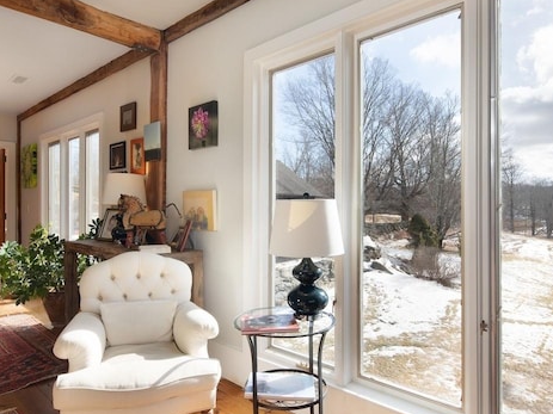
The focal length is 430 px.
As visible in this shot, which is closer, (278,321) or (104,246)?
(278,321)

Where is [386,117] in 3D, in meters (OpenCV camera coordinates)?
(0.57, -0.46, 2.22)

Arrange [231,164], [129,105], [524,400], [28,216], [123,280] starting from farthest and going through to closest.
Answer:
[28,216]
[129,105]
[231,164]
[123,280]
[524,400]

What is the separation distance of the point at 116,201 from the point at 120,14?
139 cm

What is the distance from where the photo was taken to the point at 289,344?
2.66m

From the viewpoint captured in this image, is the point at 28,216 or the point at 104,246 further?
the point at 28,216

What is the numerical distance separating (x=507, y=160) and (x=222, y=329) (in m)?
2.10

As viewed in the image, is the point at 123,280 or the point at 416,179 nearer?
the point at 416,179

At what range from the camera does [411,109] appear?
213cm

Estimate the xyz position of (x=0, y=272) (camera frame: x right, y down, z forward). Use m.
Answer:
(-2.63, 0.63, 4.09)

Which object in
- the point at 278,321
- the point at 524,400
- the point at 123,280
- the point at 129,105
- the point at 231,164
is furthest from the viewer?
the point at 129,105

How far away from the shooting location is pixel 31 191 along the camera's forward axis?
20.5 ft

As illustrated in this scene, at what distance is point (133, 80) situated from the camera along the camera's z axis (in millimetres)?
4038

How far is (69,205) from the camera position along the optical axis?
529 cm

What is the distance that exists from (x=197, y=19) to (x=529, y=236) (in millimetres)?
2640

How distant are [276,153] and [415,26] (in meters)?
1.09

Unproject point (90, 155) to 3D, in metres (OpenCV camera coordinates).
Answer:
(-2.10, -0.57, 4.88)

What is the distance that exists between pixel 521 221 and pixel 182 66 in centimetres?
269

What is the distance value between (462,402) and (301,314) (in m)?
0.81

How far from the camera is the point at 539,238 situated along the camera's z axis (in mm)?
1701

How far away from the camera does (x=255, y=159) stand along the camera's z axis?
9.07ft

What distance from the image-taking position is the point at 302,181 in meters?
2.59

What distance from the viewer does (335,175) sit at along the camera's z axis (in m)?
2.35
